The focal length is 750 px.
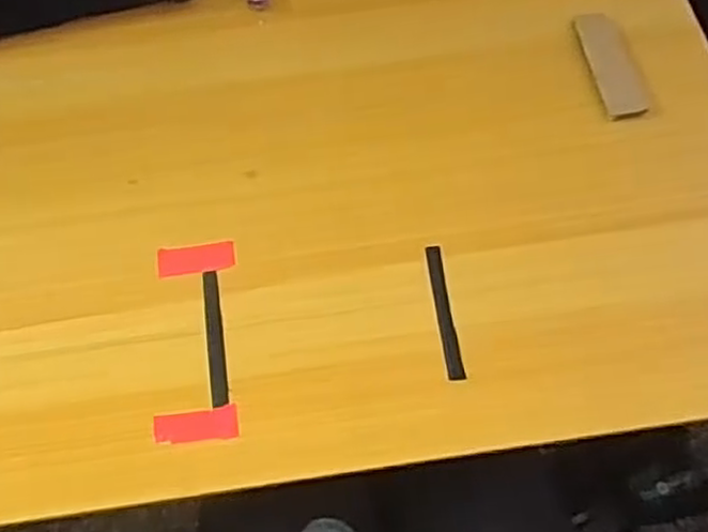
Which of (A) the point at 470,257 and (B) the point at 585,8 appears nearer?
(A) the point at 470,257

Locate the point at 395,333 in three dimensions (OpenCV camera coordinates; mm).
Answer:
(24, 40, 468)

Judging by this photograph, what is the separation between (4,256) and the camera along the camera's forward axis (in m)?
0.47

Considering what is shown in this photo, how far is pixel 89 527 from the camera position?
36.25 inches

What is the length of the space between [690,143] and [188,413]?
370 millimetres

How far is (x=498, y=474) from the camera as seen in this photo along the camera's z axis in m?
0.51

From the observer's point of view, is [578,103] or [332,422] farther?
[578,103]

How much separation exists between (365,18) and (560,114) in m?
0.15

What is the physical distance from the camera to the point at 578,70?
54.1 centimetres

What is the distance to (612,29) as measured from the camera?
1.804ft

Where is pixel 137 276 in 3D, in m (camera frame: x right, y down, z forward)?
(-0.139, 0.007, 0.469)

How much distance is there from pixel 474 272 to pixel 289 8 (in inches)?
9.33

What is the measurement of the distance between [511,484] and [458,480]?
0.03 meters

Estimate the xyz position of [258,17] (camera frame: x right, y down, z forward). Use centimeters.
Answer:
(-7.1, -18.4, 54.5)

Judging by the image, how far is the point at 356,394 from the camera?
0.46 m

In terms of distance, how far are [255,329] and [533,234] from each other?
19.4 centimetres

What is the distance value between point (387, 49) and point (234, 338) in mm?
236

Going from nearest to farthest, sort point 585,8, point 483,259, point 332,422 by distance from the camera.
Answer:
point 332,422
point 483,259
point 585,8

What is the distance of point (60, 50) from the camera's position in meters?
0.52

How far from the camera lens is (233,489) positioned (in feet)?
1.41

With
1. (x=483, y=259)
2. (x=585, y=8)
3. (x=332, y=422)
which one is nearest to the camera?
(x=332, y=422)

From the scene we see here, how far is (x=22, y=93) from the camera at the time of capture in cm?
50.2

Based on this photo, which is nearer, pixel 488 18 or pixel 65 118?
pixel 65 118
